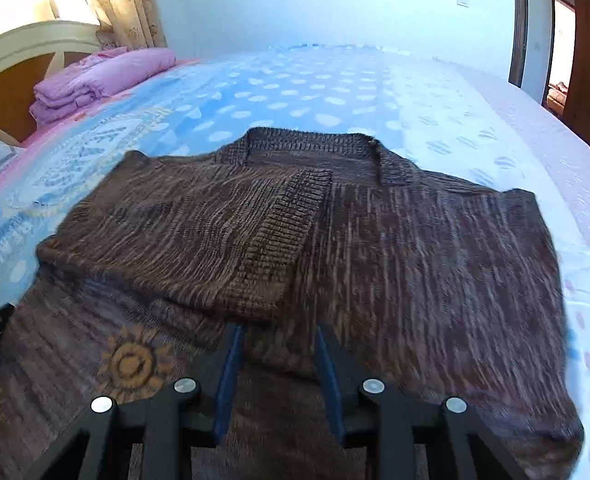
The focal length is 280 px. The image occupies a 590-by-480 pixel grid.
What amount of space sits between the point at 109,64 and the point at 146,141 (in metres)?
0.832

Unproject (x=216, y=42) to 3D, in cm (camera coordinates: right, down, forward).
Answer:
(-57.2, -153.9, 172.5)

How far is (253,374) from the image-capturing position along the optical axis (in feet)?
0.388

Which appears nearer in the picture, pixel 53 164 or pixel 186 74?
pixel 53 164

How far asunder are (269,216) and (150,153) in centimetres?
24.1

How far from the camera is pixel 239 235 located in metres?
0.167

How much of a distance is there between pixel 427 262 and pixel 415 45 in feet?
6.697

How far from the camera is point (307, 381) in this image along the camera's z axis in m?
0.115

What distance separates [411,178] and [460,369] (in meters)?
0.148

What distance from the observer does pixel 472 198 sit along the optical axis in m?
0.191

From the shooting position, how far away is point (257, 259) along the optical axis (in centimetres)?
15.5

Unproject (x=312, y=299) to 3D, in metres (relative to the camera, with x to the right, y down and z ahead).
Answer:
(0.009, 0.031, 0.143)

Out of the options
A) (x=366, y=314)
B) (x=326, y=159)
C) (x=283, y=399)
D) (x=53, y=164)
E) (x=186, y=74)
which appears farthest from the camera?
(x=186, y=74)

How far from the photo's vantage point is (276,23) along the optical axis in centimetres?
156.8

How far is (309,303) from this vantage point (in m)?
0.141

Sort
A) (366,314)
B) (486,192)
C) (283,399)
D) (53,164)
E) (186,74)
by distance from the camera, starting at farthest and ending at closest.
(186,74) > (53,164) > (486,192) > (366,314) > (283,399)

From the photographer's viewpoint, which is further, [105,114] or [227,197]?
[105,114]

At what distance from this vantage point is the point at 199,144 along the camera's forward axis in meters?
0.318

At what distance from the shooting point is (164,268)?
0.158 meters

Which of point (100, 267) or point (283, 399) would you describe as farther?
point (100, 267)

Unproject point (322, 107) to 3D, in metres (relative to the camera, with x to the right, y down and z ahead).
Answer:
(0.039, -0.184, 0.359)

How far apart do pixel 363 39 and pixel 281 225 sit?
2.005 meters

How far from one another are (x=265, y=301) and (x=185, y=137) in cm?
29.8
